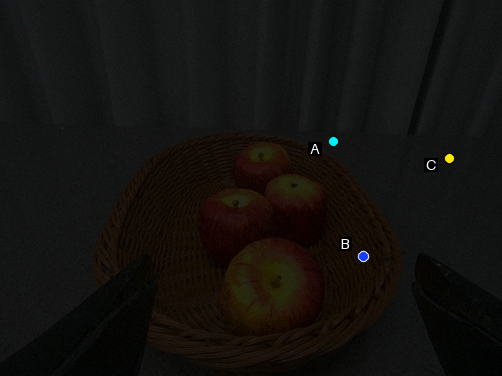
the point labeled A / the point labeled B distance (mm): 414
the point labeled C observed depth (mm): 577
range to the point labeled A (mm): 638
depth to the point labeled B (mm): 263
